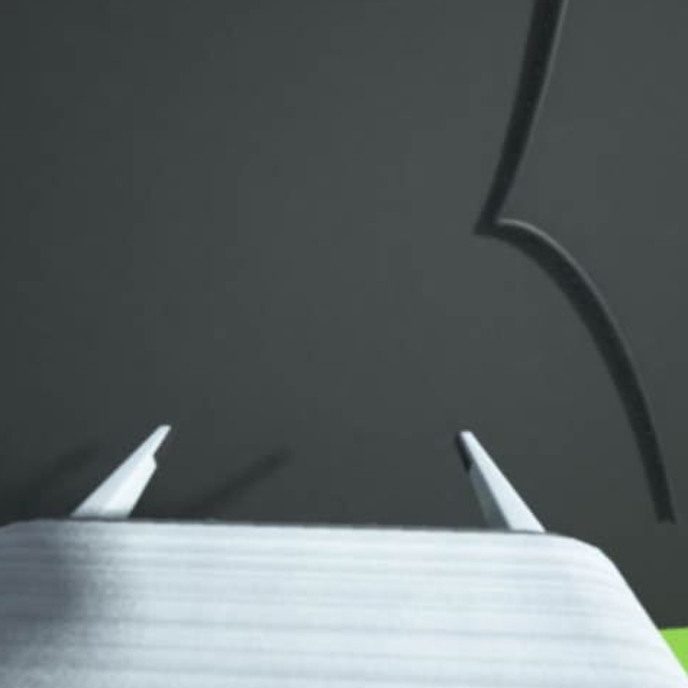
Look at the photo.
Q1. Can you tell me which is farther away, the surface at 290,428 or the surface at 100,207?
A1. surface at 290,428

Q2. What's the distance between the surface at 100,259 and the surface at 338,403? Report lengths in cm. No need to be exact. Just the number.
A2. 13

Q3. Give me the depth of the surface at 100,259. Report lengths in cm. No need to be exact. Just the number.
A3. 15

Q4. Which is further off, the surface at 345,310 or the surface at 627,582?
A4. surface at 627,582

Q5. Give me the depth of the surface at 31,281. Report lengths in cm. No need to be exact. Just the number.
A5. 15

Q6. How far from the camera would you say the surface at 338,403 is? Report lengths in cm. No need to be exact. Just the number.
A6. 19

